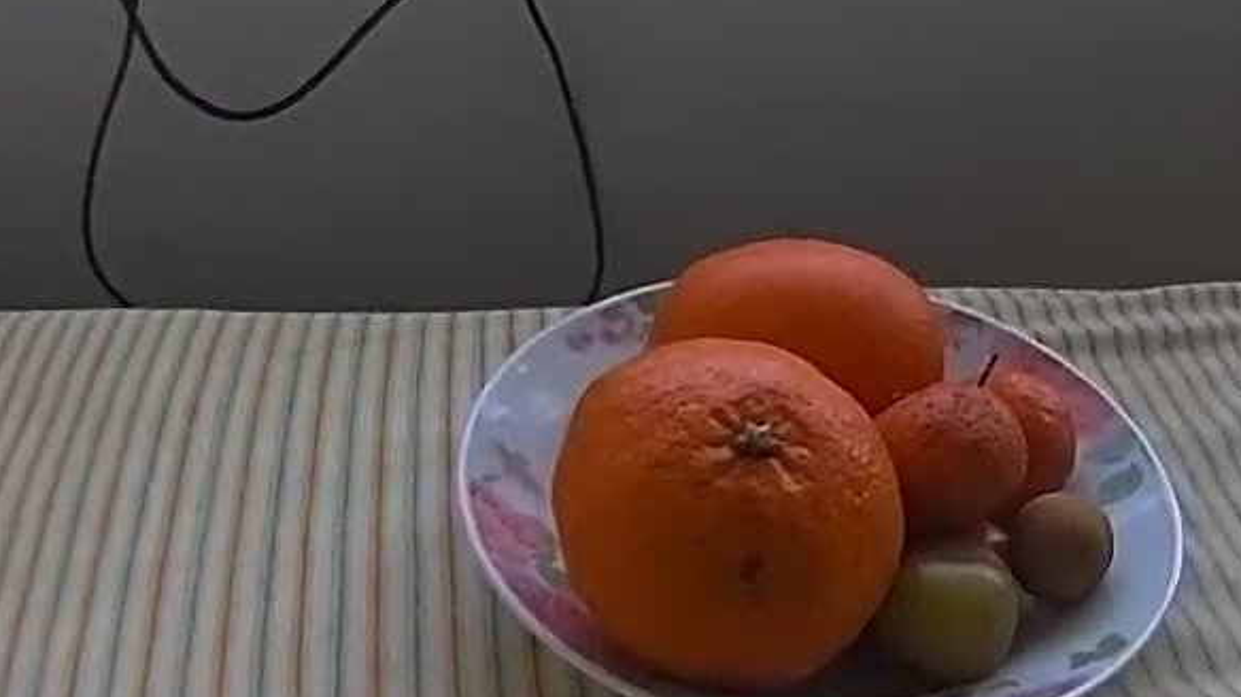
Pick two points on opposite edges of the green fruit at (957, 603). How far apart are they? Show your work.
Physical span ≈ 3.0 cm
Edge pixels: (922, 675), (985, 549)
Span in pixels = √((985 - 922)² + (675 - 549)²) = 141 px
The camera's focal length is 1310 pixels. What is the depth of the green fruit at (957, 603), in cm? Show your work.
Depth = focal length · physical span / span in pixels = 1310 · 3.0 / 141 = 27.9 cm
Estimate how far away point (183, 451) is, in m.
0.339
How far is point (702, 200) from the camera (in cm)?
62.1
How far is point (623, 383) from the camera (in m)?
0.260
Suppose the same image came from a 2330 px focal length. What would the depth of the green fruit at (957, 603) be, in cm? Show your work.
Depth = focal length · physical span / span in pixels = 2330 · 3.0 / 141 = 49.6 cm
